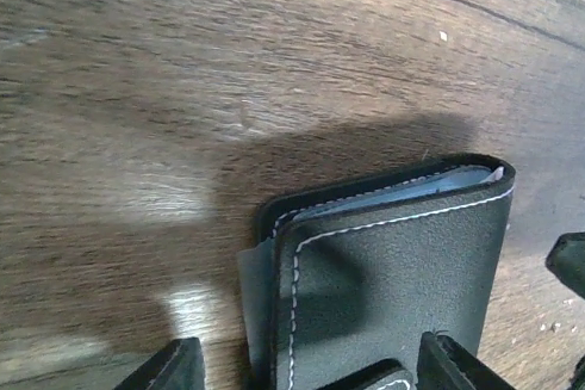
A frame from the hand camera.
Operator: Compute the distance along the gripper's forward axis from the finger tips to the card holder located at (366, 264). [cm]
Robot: Approximately 0.9 centimetres
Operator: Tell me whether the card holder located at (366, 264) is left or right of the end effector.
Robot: Right
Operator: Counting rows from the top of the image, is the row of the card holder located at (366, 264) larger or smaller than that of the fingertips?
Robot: Smaller
